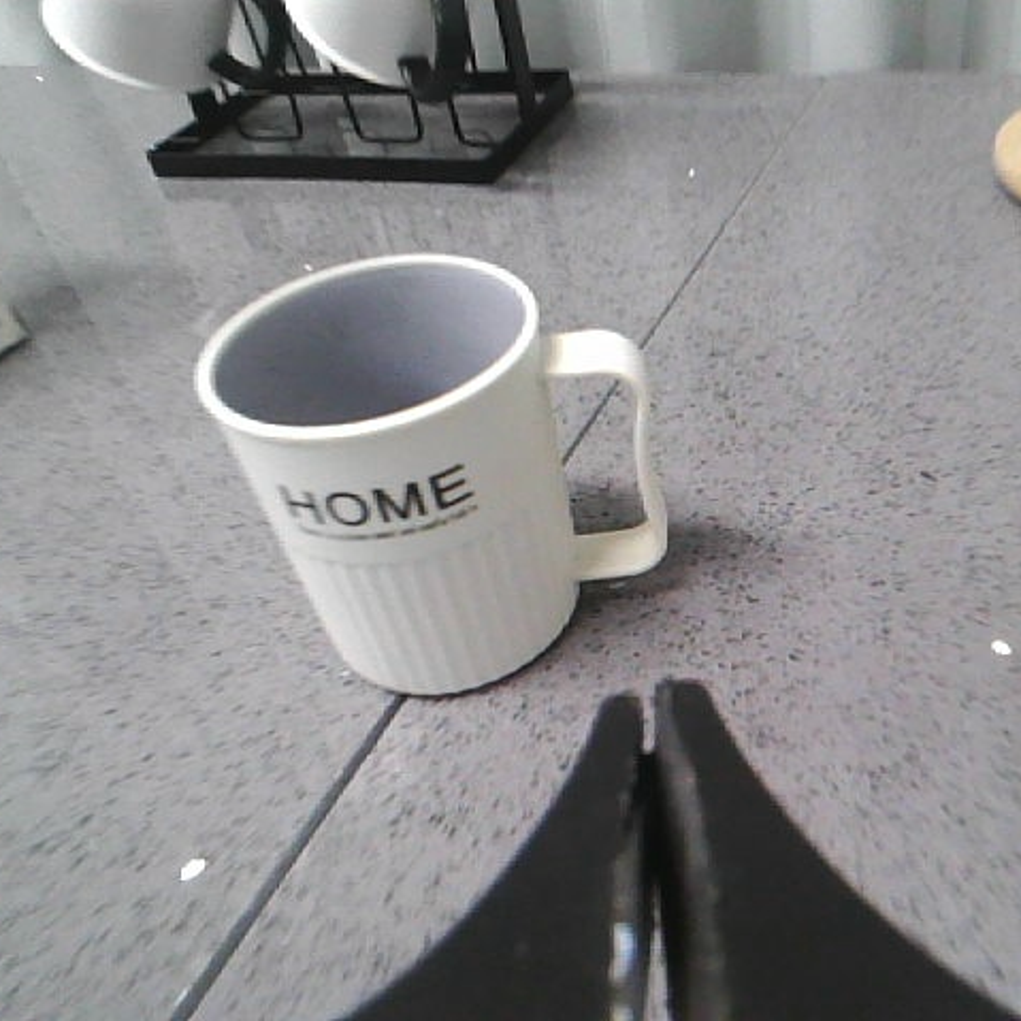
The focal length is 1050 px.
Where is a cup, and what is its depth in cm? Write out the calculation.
Position in the image: (378, 393)
Edges: (357, 262), (560, 632)
Size in pixels = sqrt((560 - 357)^2 + (632 - 262)^2) = 422 px
Real size: about 11.5 cm
Distance from the camera = focal length * real size / size in pixels = 1050 * 11.5 / 422 = 28.6 cm
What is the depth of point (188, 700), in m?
0.30
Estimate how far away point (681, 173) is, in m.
0.55
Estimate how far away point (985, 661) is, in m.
0.28
